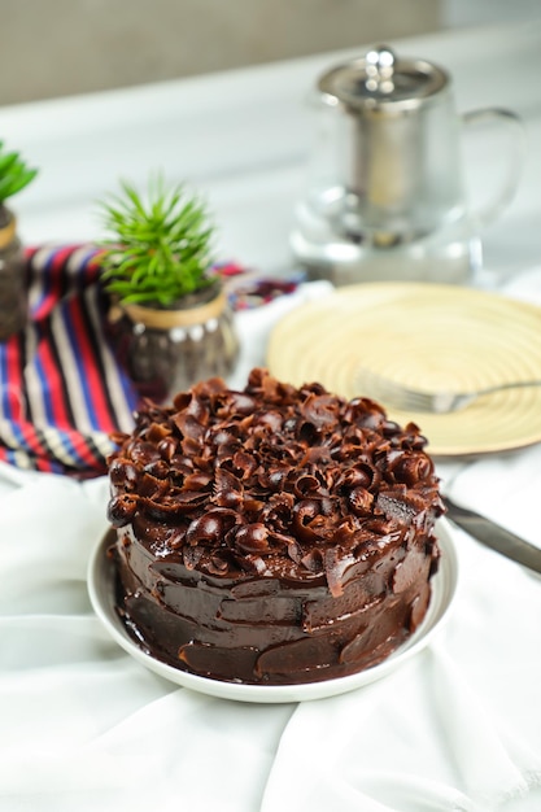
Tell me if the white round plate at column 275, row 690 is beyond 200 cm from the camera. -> no
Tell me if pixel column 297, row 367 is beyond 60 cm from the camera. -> yes
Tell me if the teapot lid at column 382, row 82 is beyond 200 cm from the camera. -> no
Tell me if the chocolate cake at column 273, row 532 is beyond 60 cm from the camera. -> yes
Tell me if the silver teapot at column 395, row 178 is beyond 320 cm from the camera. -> no
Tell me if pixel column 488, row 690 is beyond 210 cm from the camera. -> no
